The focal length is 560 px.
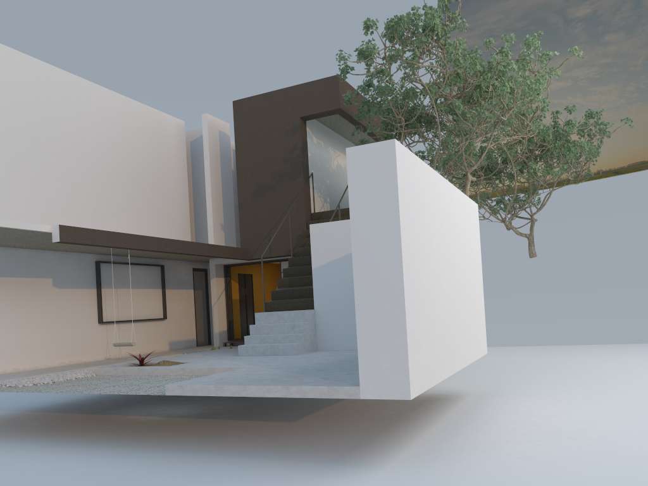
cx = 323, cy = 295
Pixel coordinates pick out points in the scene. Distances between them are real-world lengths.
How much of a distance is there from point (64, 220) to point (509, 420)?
8864mm

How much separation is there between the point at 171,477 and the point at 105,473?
769 mm

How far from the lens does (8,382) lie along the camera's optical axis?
329 inches

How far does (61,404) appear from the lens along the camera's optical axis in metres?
10.3

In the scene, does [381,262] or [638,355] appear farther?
[638,355]

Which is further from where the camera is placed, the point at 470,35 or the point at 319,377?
the point at 470,35

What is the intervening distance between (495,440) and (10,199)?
8.94m

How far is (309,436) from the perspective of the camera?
6.61 metres

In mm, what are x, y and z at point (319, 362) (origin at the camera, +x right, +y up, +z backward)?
(-65, -924, -7690)

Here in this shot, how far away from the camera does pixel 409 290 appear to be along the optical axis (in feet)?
17.0

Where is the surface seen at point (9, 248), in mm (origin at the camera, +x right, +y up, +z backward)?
(-5508, 830, -9774)

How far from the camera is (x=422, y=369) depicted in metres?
5.40

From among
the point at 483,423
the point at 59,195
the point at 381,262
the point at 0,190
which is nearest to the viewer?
the point at 381,262

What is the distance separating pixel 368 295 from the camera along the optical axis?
5175mm

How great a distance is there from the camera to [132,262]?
12412mm

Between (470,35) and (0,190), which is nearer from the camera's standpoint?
(0,190)

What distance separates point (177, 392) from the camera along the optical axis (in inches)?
242

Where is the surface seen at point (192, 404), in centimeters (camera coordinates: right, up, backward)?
(-225, -184, -952)

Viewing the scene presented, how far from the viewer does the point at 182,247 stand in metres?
11.0

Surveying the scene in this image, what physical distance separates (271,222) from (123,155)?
356 cm

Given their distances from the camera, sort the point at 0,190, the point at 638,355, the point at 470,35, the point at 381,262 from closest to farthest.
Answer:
1. the point at 381,262
2. the point at 0,190
3. the point at 638,355
4. the point at 470,35

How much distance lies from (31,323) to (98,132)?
14.2ft

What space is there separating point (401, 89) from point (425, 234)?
571 cm
